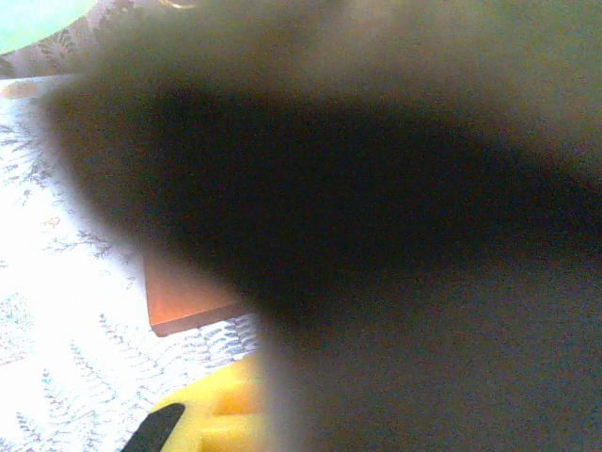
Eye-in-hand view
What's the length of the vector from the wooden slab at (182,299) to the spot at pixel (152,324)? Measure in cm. 2.0
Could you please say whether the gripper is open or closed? Can't tell; the view is mostly blocked
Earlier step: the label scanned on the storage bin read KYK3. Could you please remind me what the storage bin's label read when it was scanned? KYK3
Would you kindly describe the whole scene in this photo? A large, dark, blurry shape very close to the camera blocks most of the view. Around it, a white surface with a leafy pattern can be seen, with part of a flat orange-brown object on it. A yellow object with a black part shows at the bottom, and something pale green is in the top left corner.
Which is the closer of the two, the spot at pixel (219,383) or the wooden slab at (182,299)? spot at pixel (219,383)
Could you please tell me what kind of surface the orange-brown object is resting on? A white cloth with a leafy pattern
